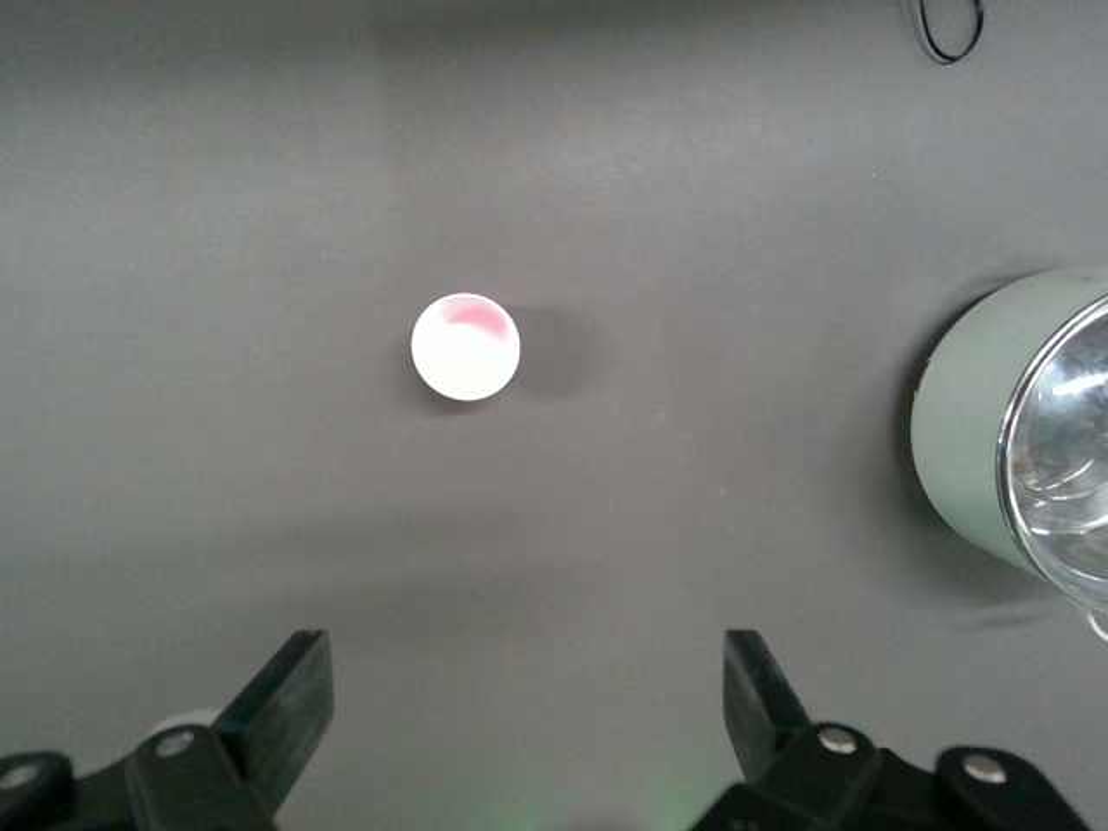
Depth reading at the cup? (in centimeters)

51.8

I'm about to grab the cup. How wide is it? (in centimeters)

8.1

